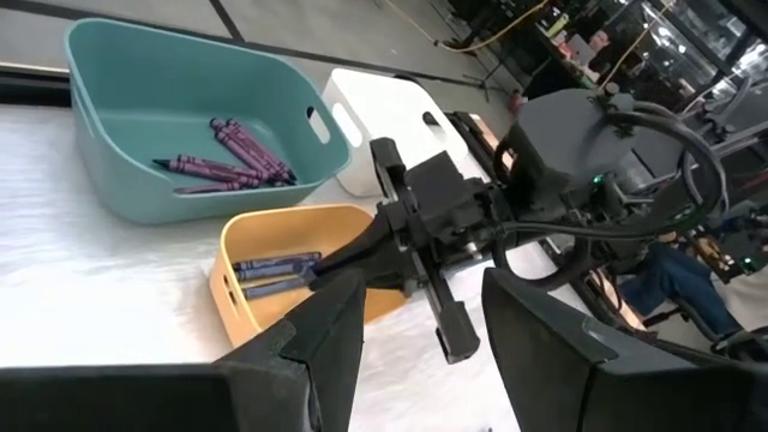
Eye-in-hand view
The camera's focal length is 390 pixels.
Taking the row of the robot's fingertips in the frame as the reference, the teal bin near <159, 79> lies above it.
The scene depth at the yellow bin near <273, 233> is 317 millimeters.
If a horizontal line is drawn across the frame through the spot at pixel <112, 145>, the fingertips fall below it.
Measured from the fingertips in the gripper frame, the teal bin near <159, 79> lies 208 millimeters left, 56 millimeters up and 256 millimeters forward.
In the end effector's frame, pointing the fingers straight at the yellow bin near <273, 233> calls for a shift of 104 millimeters left and 63 millimeters down.
